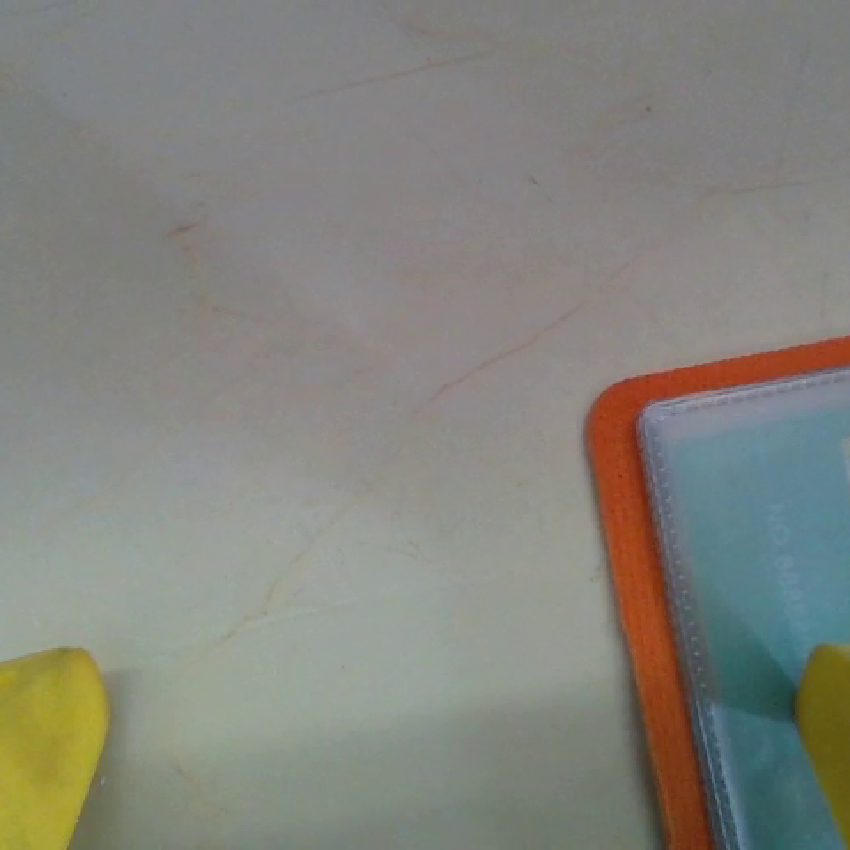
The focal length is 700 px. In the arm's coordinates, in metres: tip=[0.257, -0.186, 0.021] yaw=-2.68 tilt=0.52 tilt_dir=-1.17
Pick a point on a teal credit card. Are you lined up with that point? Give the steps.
Teal credit card: at (829, 505)
Where the gripper would land: (448, 670)
Gap right in the picture ~ 0.055 m
Gap up in the picture ~ 0.023 m
Picture right, in the arm's axes = (cos(yaw), sin(yaw)) = (cos(-2.68), sin(-2.68)) = (-0.895, -0.445)
Picture up, in the arm's axes = (-sin(yaw), cos(yaw)) = (0.445, -0.895)
Move = gap right * picture right + gap up * picture up = 0.055 * (-0.895, -0.445) + 0.023 * (0.445, -0.895) = (-0.039, -0.045) m
Target = tip + move = (0.257, -0.186) + (-0.039, -0.045) = (0.218, -0.231) m
Distance to move = sqrt((-0.039)**2 + (-0.045)**2) = 0.060 m
Lined up (within 0.02 m)? 0.060 >= 0.02, so no
